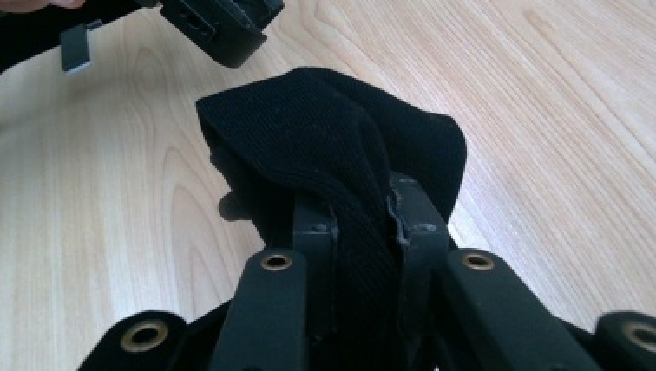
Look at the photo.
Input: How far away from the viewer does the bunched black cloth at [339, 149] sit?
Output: The camera is separated from the bunched black cloth at [339, 149] by 8.5 cm.
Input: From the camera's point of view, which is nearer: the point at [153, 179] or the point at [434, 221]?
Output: Between the point at [153, 179] and the point at [434, 221], the one that comes first in depth is the point at [434, 221].
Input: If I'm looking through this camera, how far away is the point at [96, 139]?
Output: The distance between the lens and the point at [96, 139] is 23.5 cm.
